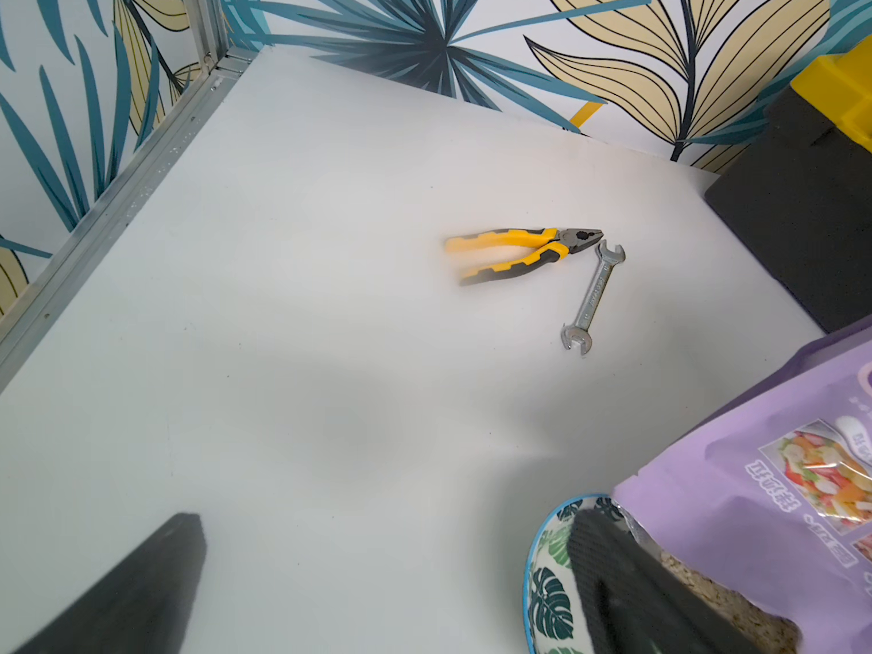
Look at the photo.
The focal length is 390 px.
lateral/vertical alignment correction for the leaf-patterned breakfast bowl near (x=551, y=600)
Round it.
Answer: 9cm right, then 14cm down
Is 8cm more than the distance from the fingertips to the lilac pouch? (Y/N)
Answer: N
How far do I shift left or right to line up with the steel wrench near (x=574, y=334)? Round it.
Answer: 18cm right
